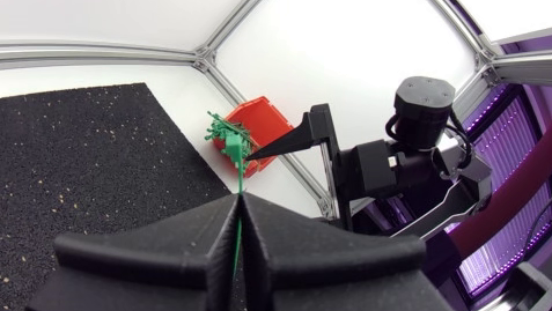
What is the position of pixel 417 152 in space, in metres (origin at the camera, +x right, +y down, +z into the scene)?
(0.170, 0.000, 0.283)

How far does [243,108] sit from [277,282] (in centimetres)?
60.1

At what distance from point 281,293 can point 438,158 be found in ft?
1.021

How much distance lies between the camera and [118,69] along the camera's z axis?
50.9cm

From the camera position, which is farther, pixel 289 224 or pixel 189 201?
pixel 189 201

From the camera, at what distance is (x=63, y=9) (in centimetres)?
30.4

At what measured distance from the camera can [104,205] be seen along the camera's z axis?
29.8 cm

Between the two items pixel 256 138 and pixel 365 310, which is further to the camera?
pixel 256 138

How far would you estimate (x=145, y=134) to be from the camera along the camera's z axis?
1.466 ft

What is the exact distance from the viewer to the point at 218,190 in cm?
51.5

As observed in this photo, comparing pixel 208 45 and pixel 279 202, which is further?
pixel 208 45

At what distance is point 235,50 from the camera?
2.810ft

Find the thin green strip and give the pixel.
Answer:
(238, 235)

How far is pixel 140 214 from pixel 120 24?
0.439 meters

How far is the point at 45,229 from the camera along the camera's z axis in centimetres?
20.7

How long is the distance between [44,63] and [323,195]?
0.870 m

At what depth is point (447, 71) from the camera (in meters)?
0.691

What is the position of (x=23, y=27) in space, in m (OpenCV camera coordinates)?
(-0.435, -0.216, 0.253)
